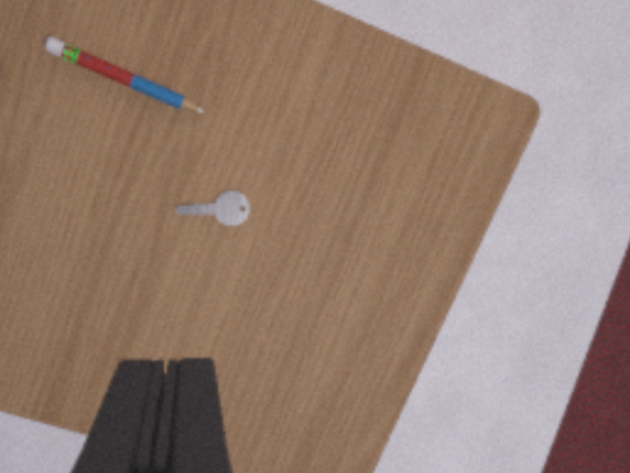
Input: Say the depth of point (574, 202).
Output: The camera is 40.2 centimeters from point (574, 202).
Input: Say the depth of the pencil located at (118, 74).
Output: The camera is 28.7 centimeters from the pencil located at (118, 74).
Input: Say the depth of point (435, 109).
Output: The camera is 35.8 centimeters from point (435, 109).
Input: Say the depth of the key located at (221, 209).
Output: The camera is 32.6 centimeters from the key located at (221, 209).
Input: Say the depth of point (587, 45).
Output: The camera is 38.1 centimeters from point (587, 45).
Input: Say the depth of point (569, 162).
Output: The camera is 39.5 centimeters from point (569, 162).
